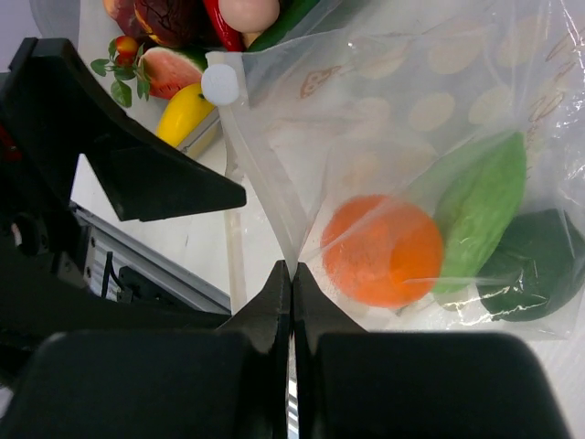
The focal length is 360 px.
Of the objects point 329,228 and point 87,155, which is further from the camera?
point 329,228

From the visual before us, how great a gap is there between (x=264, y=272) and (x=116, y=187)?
26.4 cm

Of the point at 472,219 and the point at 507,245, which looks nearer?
the point at 472,219

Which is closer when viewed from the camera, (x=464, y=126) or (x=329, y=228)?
(x=329, y=228)

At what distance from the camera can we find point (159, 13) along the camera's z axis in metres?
0.337

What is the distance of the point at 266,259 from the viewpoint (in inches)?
17.03

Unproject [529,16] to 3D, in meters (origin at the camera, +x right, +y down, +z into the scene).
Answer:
(0.177, -0.156, 0.268)

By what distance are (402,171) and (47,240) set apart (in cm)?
27.5

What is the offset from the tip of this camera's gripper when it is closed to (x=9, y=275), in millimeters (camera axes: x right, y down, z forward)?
(-68, -7, -63)

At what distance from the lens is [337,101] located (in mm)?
345

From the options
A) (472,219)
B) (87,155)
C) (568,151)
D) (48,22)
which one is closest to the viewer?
(87,155)

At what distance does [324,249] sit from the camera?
25.0 centimetres

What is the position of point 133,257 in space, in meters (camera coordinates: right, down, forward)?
(-0.255, 0.053, 0.560)

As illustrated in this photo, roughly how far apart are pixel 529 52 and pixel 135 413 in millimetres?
341

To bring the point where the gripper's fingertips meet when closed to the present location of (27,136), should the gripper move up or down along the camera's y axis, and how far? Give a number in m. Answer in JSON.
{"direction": "up", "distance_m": 0.051}

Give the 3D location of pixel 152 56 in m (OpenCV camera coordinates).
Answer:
(-0.163, -0.190, 0.402)

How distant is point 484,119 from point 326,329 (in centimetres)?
27.7

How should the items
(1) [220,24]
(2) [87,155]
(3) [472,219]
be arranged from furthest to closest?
(1) [220,24], (3) [472,219], (2) [87,155]

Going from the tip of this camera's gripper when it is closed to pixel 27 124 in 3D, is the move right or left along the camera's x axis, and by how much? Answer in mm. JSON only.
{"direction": "left", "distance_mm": 98}

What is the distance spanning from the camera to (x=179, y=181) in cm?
19.8

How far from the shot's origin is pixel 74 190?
2.034 ft

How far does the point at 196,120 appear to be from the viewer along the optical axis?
1.188 feet

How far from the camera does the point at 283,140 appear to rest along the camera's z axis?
14.97 inches

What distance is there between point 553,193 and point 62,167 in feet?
1.065

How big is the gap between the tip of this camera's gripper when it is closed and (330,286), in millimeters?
104

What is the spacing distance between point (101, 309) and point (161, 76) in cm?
38.2

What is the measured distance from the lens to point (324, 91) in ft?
1.133
